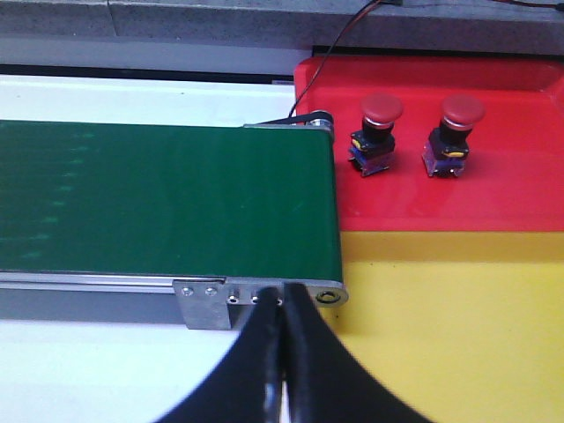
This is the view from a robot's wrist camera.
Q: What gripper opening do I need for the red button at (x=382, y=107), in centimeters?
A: 3.5 cm
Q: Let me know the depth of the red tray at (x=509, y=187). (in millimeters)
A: 424 mm
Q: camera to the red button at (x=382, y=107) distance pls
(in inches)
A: 15.0 in
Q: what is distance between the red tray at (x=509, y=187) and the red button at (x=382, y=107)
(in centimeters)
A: 15.5 cm
